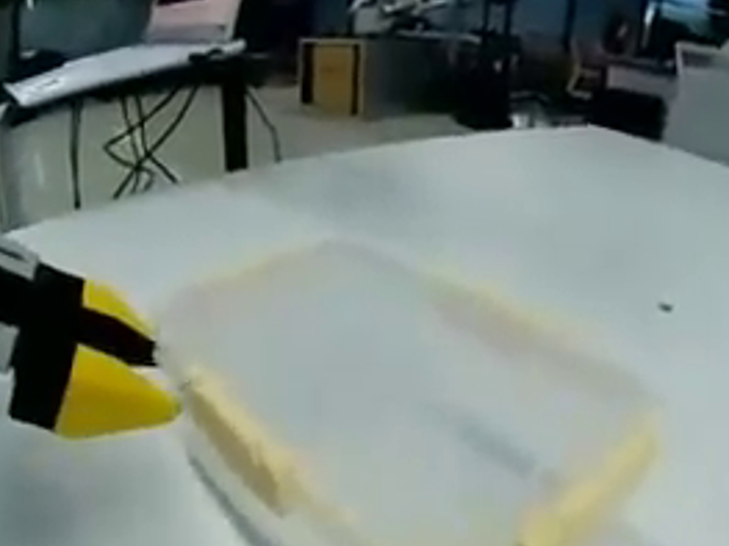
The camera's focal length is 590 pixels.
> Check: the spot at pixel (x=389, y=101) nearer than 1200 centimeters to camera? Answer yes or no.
Yes.
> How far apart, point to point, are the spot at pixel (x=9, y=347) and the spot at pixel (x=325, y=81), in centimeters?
Measured in 3D, the distance from the spot at pixel (x=9, y=347) to the spot at pixel (x=325, y=81) is 530.8 centimeters.
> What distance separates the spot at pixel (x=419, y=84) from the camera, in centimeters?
The camera is separated from the spot at pixel (x=419, y=84) by 527.1 centimeters.
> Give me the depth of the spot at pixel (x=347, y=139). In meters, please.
From where the picture was taken, the spot at pixel (x=347, y=139) is about 4.185 meters away.
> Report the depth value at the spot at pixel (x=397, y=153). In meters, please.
The camera sees the spot at pixel (x=397, y=153) at a depth of 0.750 meters.
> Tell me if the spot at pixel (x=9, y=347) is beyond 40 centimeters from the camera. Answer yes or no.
No.
